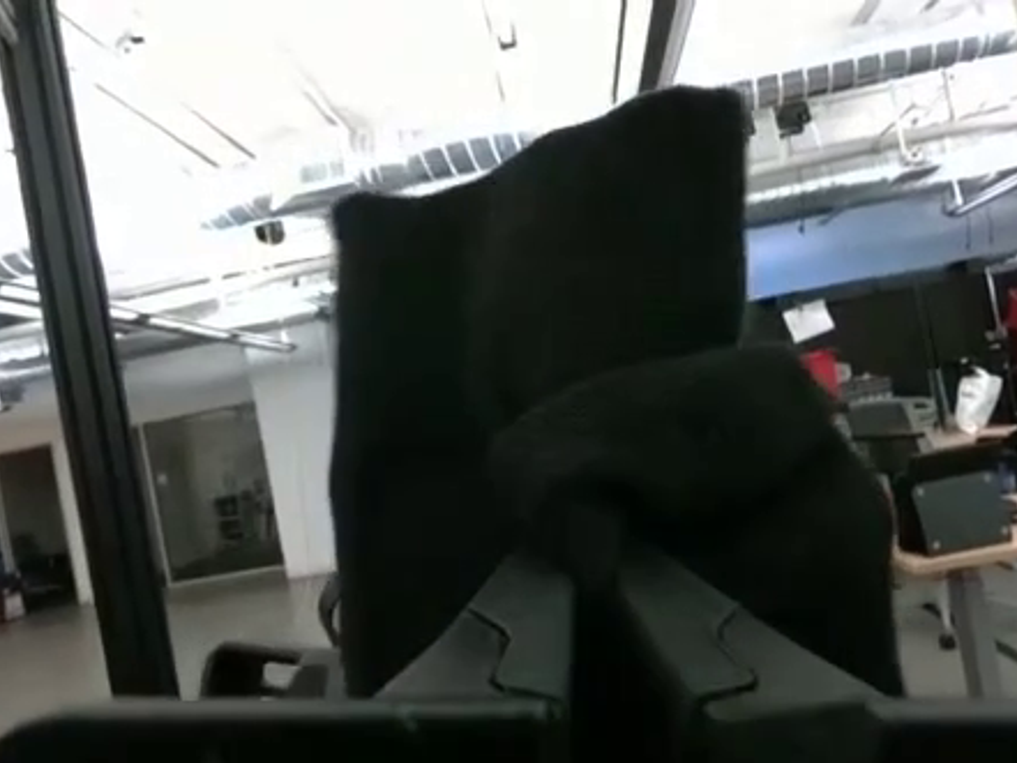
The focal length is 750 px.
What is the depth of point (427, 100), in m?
3.942
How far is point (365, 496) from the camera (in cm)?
11.9
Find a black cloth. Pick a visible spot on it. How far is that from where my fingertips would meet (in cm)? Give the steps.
Where the fingertips would meet: at (571, 546), depth ~ 10.9 cm
Black cloth: at (554, 393), depth ~ 11.2 cm
Ahead = object depth - fingertip depth = 11.2 - 10.9 = 0.3 cm
Right of the fingertips ~ -0.2 cm
Down from the fingertips ~ -2.3 cm
Total distance = sqrt(ahead**2 + right**2 + down**2) = sqrt(0.3**2 + (-0.2)**2 + (-2.3)**2) = 2.3 cm
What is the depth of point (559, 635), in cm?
6.9
